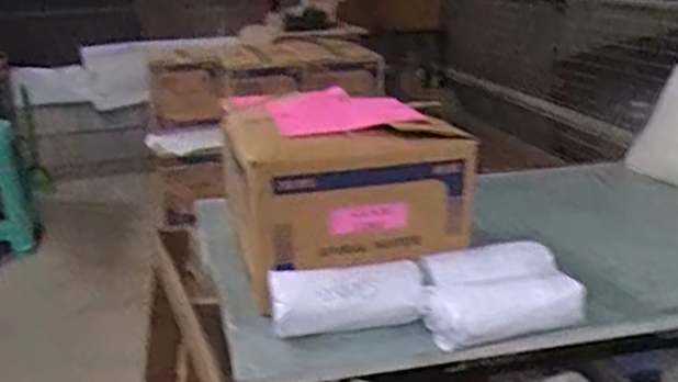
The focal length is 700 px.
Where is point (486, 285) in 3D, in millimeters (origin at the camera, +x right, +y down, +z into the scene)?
(265, 170, 1263)

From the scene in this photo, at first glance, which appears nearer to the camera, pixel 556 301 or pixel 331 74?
pixel 556 301

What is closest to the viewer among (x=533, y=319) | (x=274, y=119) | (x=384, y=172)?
(x=533, y=319)

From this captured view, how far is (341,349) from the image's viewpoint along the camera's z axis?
127.4 centimetres

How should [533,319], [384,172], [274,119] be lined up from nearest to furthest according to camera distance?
[533,319]
[384,172]
[274,119]

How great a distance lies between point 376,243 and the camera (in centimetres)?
140.7

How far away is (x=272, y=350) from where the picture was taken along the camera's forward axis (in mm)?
1280

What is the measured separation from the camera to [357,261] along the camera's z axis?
1400mm

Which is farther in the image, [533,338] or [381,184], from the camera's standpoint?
[381,184]

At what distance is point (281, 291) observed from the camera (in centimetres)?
128.2

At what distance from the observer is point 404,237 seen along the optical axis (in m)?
1.415

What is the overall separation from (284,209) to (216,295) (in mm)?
346

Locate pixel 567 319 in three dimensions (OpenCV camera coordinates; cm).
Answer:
(40.7, 23.0, 125.2)

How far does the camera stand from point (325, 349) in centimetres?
127.6

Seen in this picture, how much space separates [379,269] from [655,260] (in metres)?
1.146

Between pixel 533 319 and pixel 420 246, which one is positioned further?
pixel 420 246

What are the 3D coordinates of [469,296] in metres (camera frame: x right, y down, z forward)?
(0.233, 0.190, 1.260)

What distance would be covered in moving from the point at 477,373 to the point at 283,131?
2.406 feet

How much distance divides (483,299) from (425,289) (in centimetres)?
11.0

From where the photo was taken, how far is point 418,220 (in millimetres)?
1410

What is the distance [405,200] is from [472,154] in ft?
0.525

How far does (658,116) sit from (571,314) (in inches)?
55.66

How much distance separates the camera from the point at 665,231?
2.079m
